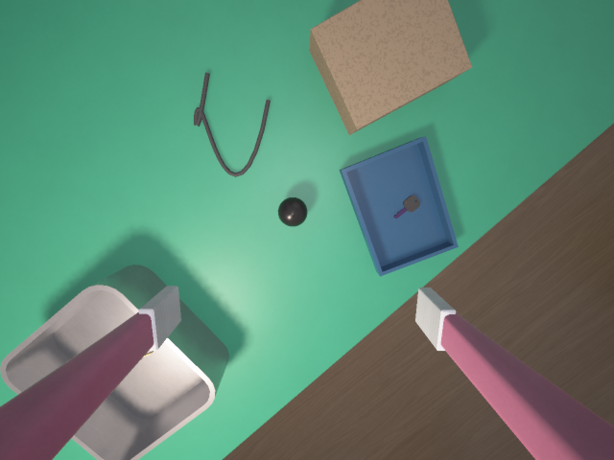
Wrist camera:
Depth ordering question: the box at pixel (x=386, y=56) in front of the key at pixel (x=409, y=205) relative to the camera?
yes
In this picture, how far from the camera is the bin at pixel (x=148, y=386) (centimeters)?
44.8 cm, roughly.
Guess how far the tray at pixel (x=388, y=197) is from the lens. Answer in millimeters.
Maybe 396 mm.
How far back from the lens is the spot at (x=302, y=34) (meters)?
It's roughly 0.354 m from the lens.
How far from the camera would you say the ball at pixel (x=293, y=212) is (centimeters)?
Approximately 36.0 cm.
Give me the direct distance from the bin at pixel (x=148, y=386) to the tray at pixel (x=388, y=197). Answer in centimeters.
About 47.3 cm.
